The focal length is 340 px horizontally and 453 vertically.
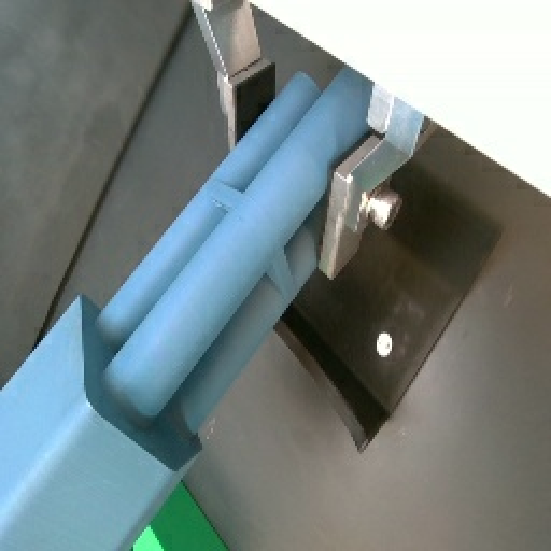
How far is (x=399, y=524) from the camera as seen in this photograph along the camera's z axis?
0.686 ft

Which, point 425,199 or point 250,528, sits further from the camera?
point 250,528

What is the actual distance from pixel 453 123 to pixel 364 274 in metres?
0.163

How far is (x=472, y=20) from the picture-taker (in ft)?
0.194

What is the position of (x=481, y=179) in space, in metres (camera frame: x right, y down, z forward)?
(0.133, -0.046, 0.209)

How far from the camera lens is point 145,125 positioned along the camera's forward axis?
359mm

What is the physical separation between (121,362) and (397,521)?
192 mm

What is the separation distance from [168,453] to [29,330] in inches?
15.23

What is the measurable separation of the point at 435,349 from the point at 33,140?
1.300 ft

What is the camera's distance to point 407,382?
0.687 feet

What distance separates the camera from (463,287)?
19.9 centimetres

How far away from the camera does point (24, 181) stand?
1.153ft

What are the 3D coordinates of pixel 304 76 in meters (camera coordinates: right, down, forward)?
(0.015, -0.065, 0.144)

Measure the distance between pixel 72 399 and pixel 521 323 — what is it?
0.730ft

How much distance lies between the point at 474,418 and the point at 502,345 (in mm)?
36

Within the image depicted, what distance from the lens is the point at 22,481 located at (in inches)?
3.27

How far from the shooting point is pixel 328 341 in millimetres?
235

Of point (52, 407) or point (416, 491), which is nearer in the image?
point (52, 407)

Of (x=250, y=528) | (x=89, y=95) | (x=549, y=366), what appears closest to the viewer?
(x=549, y=366)

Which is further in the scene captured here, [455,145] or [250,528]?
[250,528]

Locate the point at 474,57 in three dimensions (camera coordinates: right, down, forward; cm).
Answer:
(3.8, -3.0, 6.1)

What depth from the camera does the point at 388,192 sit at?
11.3 cm

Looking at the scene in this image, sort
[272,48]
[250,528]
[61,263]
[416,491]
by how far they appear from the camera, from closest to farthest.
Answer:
1. [416,491]
2. [250,528]
3. [272,48]
4. [61,263]
